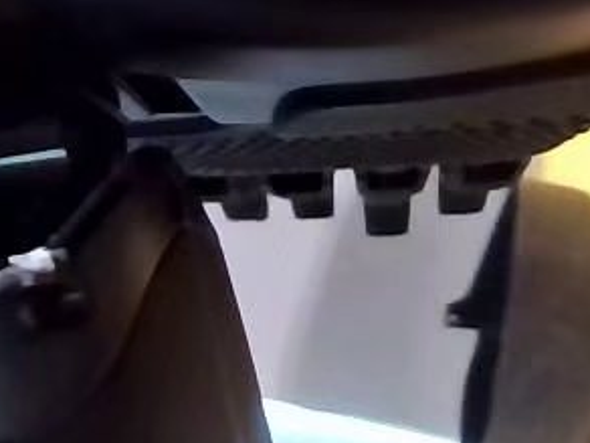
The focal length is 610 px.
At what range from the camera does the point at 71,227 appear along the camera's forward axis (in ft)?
0.181

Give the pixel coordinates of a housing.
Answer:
[546, 365]

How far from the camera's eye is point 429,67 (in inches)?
2.55

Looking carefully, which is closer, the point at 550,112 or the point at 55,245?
the point at 55,245

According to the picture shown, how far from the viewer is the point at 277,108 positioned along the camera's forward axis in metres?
0.070

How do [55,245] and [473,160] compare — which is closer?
[55,245]

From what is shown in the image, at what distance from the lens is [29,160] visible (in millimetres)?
62

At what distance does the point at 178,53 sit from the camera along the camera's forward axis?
6.2 centimetres

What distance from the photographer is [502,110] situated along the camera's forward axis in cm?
7.2

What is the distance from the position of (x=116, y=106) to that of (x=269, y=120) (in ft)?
0.057

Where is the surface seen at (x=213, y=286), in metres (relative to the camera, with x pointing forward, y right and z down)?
(0.073, -0.010, 0.008)

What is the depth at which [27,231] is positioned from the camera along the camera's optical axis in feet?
0.210

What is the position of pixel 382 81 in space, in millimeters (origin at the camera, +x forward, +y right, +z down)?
(66, 9, -15)

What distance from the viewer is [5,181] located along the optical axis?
6.2cm

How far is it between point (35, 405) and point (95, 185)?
2.3cm

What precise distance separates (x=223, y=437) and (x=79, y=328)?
0.086 feet
